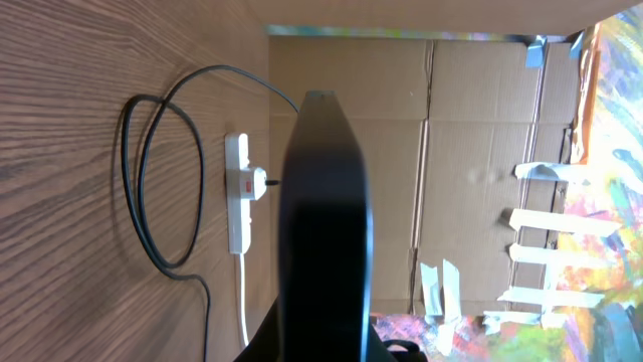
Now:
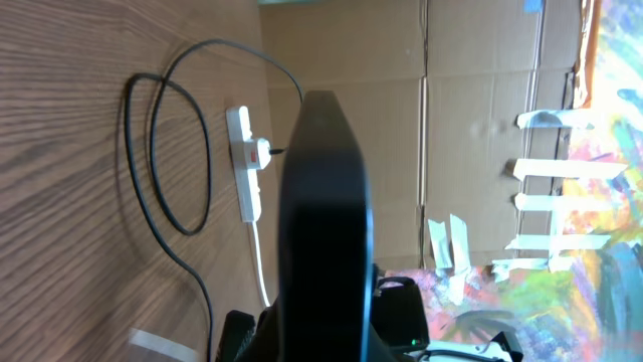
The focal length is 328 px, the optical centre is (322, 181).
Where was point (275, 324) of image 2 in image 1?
on the gripper
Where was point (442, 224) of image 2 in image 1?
[434, 269]
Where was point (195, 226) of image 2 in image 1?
[178, 259]
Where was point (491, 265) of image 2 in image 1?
[482, 316]
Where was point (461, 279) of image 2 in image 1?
[451, 328]
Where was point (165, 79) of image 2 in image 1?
[165, 101]
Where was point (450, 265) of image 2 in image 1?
[440, 313]
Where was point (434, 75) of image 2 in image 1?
[435, 119]
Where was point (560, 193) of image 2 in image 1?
[554, 247]
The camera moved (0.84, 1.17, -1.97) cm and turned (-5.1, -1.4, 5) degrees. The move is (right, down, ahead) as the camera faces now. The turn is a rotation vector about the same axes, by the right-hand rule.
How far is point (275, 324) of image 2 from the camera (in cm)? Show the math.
Match in image 1: it moves with the camera, so can't triangulate
Estimated depth ≈ 7.9 cm
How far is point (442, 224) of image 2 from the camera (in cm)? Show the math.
Match in image 1: (434, 269)
Lens distortion: small
With the camera's turn undone = (434, 269) rotated by (5.1, 1.4, -5) degrees = (447, 229)
Shift in x = 447 - 442 = 5 px, too small to triangulate
Estimated depth ≈ 103.1 cm
